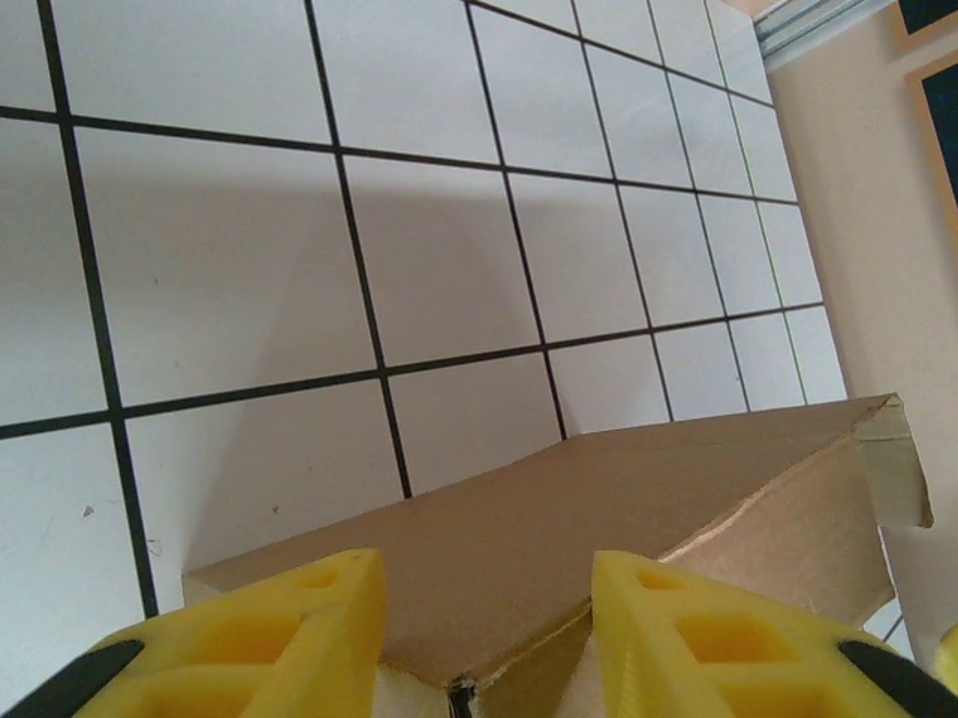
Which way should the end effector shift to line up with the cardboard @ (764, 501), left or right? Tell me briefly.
Right, that's it.
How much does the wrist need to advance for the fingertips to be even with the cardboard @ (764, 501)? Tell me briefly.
Still 3.8 centimetres.
